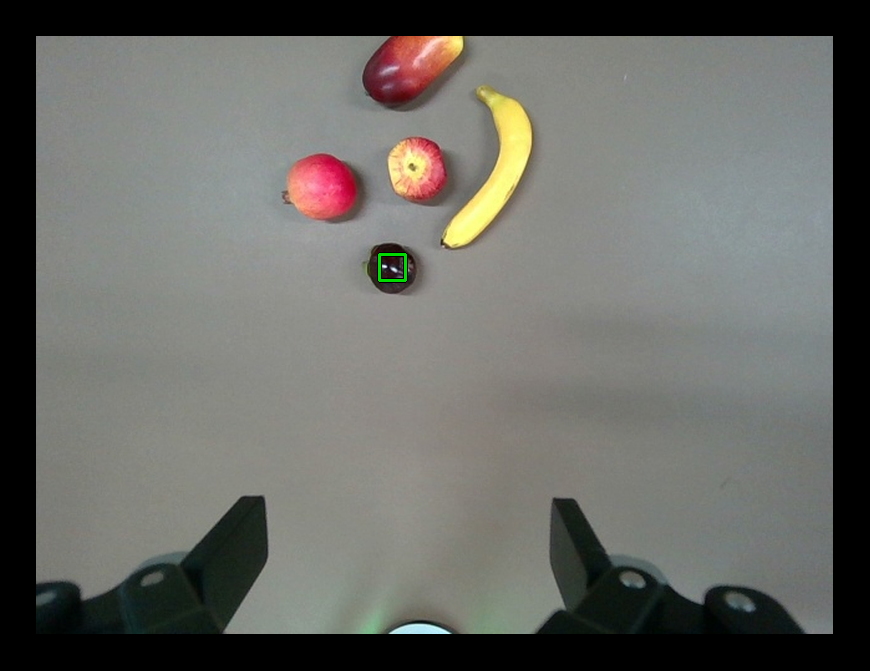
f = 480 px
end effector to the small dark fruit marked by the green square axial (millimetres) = 422
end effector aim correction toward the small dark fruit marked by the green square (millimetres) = left by 45; up by 113
